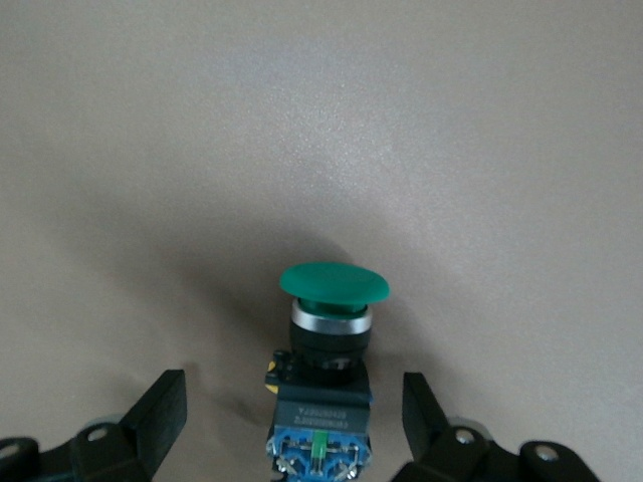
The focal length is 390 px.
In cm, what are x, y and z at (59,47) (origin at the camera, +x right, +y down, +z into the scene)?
(-10.3, -7.6, 15.0)

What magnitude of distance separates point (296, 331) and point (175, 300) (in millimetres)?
57

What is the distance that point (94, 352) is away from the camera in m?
0.16

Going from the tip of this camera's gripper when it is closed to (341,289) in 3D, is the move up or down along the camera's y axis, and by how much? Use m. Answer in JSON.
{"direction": "up", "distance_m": 0.044}

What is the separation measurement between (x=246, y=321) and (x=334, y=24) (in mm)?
122

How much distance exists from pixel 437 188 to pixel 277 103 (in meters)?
0.07

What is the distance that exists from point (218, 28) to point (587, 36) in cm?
14.3

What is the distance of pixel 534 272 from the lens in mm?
157

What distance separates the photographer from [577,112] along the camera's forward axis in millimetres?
151

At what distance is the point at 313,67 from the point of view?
151mm

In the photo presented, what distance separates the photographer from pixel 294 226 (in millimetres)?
156

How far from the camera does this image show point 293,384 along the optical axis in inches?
5.26

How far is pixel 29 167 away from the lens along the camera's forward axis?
15.4 centimetres

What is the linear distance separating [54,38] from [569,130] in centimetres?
20.5

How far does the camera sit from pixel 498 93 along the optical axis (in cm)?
15.1

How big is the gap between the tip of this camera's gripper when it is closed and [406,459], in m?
0.06

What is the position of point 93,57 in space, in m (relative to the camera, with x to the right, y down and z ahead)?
(-0.090, -0.072, 0.151)

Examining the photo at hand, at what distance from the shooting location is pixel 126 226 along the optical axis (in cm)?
15.6

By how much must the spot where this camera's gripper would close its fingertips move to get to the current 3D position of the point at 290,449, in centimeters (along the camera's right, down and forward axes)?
(-0.1, 1.3, -2.7)

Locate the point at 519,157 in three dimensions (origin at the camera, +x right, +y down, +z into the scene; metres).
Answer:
(0.077, -0.034, 0.153)

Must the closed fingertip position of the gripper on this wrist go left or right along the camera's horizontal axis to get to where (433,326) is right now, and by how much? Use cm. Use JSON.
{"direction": "right", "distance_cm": 5.6}

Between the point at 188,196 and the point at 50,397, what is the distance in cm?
10.4
